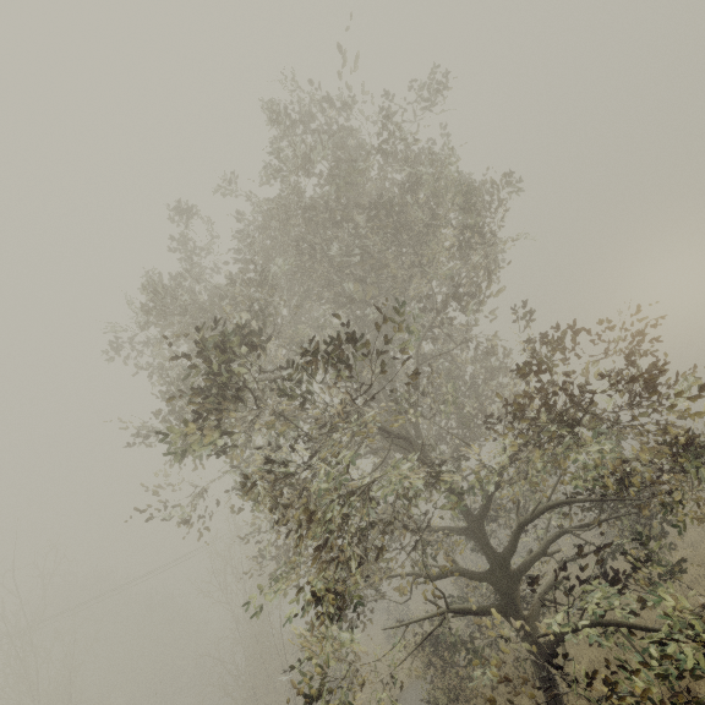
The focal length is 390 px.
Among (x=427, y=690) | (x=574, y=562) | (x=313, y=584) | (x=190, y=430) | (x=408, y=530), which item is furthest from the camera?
(x=427, y=690)

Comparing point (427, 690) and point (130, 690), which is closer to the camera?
point (427, 690)

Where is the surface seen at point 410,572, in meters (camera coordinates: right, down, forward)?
(1.33, 4.96, 8.78)

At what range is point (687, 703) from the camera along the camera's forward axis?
4673 millimetres

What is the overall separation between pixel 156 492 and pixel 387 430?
508cm

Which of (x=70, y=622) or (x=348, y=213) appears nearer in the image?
(x=348, y=213)

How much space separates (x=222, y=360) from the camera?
16.5ft

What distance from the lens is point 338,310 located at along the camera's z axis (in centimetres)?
1024

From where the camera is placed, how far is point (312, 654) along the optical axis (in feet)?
18.9

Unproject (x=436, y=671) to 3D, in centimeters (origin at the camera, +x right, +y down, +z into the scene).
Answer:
(250, 943, 1142)

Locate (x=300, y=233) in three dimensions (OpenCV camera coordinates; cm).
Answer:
(-130, -303, 997)

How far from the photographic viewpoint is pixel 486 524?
12.9m

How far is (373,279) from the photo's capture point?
8.50 m

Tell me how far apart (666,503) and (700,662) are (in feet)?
6.77

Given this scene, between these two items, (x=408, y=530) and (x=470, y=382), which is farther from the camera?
(x=470, y=382)

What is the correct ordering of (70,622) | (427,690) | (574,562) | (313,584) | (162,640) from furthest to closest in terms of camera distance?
(162,640)
(70,622)
(427,690)
(574,562)
(313,584)

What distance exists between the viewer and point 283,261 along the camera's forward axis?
29.0 feet

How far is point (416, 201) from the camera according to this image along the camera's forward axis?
342 inches
